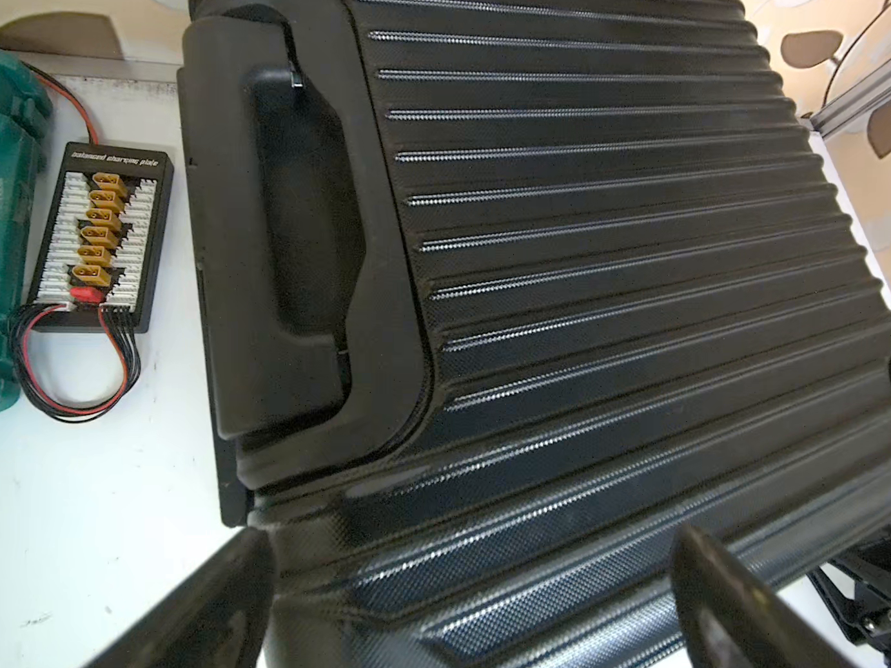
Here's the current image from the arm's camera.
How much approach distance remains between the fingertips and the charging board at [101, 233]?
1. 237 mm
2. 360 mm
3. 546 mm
1. 237 mm
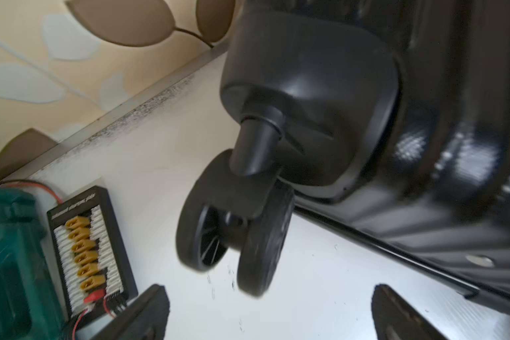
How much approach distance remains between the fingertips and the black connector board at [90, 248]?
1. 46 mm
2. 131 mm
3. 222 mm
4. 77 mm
2. 131 mm
